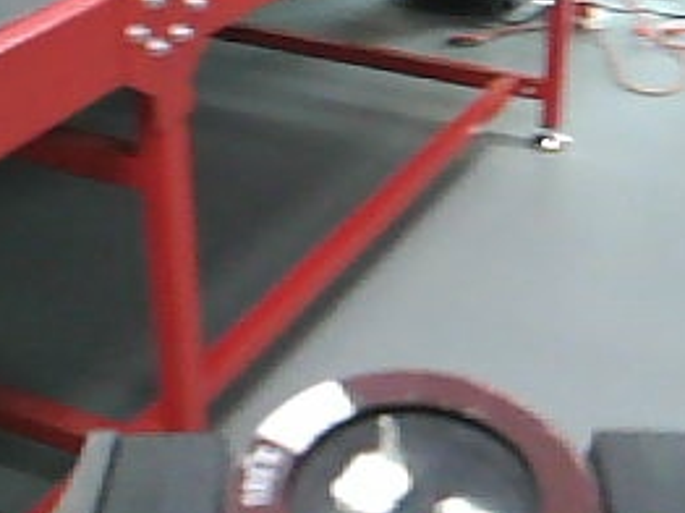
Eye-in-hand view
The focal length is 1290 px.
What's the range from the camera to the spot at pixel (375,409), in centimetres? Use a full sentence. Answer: In this image, the depth of the spot at pixel (375,409) is roughly 11 centimetres.
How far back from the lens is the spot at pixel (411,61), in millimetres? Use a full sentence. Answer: Along the camera's viewing axis, the spot at pixel (411,61) is 2705 millimetres out.
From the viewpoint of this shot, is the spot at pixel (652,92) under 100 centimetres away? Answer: no
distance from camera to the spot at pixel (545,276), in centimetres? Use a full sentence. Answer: From the lens, the spot at pixel (545,276) is about 216 centimetres away.
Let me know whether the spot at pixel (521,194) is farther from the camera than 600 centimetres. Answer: no
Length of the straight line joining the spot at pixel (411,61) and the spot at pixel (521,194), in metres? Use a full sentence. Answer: The direct distance between the spot at pixel (411,61) and the spot at pixel (521,194) works out to 0.46 metres.
